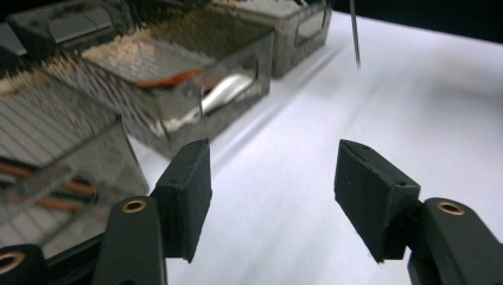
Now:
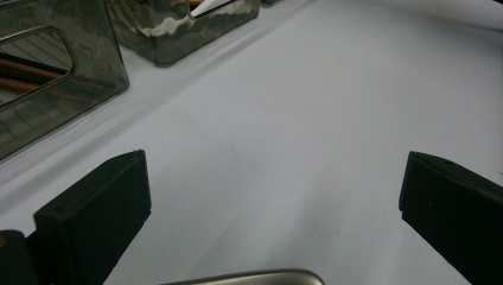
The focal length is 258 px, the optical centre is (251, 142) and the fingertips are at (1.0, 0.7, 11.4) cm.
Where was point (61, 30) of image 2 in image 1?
[86, 172]
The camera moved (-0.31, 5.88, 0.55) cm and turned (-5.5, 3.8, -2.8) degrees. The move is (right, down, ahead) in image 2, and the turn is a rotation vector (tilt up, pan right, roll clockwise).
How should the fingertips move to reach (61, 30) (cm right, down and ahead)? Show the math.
Same point in image 1: (86, 172)
Lens distortion: small
With the camera's turn undone = (86, 172) rotated by (5.5, -3.8, 2.8) degrees = (61, 139)
Parallax in y = 139 − 30 = 109 px
Pixels from centre = 139 − 142 = -3 px
Depth = (focal length × move down − pixels from centre × move ahead) / parallax = (258 × 5.88 − (-3) × 0.55) / 109 = (1517.04 − (-1.65)) / 109 = 1518.69 / 109 = 13.9 cm
Right of the camera ≈ -10.4 cm
Down from the camera ≈ -6.1 cm
From the fingertips = (right, down, depth) − fingertips = (-10.4, -6.1, 13.9) − (1.0, 0.7, 11.4) = (-11.4, -6.8, 2.5) cm
Between the fingers? no
